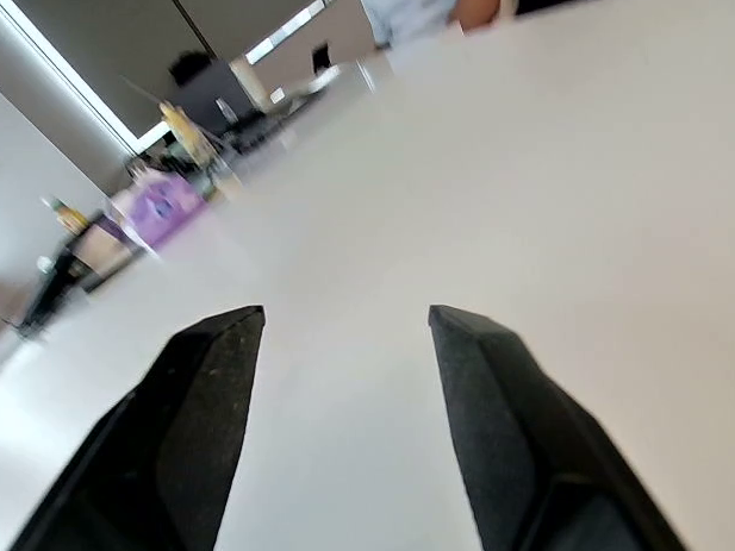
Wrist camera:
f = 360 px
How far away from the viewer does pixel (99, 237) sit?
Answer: Approx. 32.9 in
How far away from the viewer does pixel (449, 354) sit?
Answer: Approx. 3.4 in
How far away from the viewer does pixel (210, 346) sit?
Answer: Approx. 2.7 in
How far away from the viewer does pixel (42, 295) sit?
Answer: Approx. 29.8 in
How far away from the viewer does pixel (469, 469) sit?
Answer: Approx. 2.9 in
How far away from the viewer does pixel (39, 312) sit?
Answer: Approx. 29.7 in
